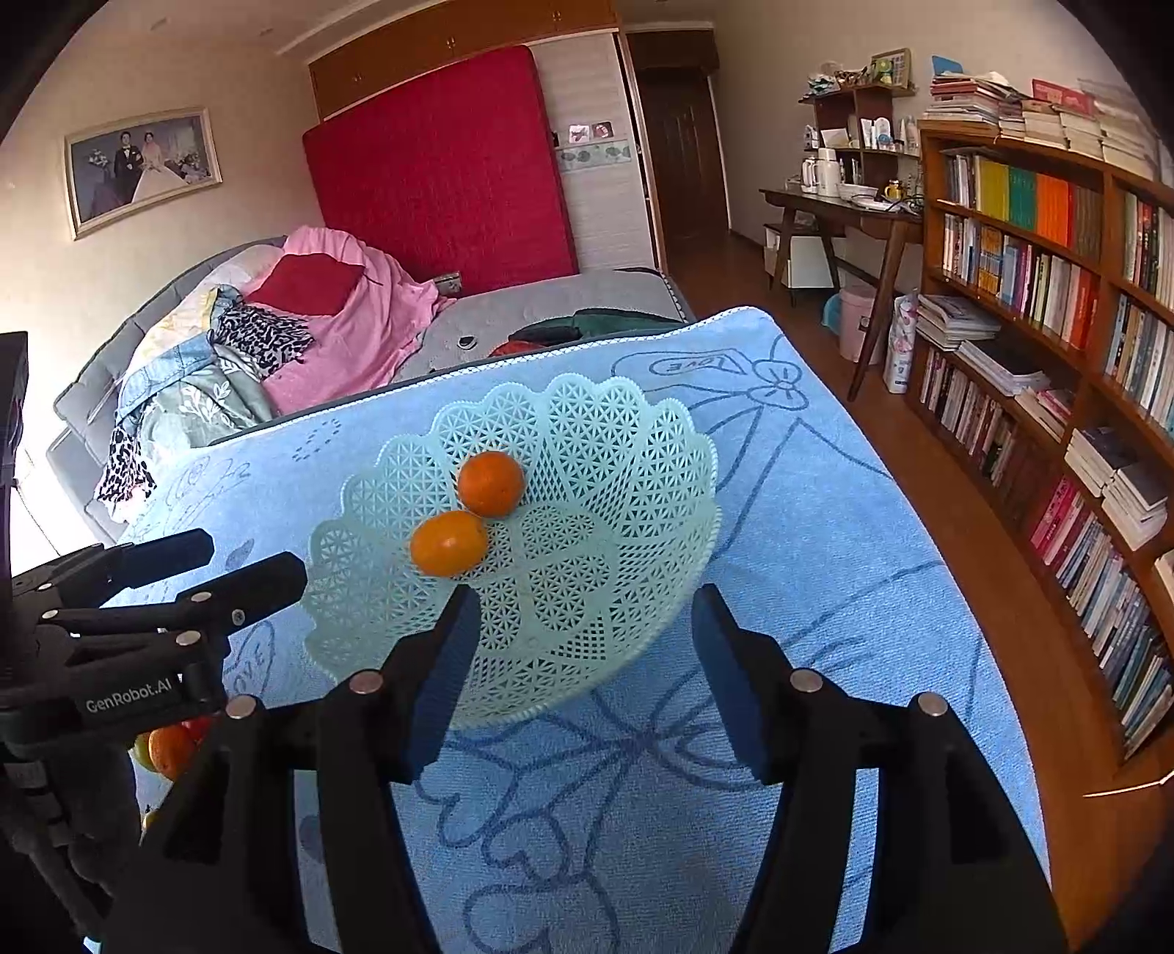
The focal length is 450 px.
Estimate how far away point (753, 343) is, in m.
0.39
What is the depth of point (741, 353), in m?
0.37
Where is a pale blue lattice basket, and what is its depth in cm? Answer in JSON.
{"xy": [601, 555], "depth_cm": 23.8}
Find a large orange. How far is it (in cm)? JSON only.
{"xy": [491, 481], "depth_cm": 26.1}
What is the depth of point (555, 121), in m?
2.41
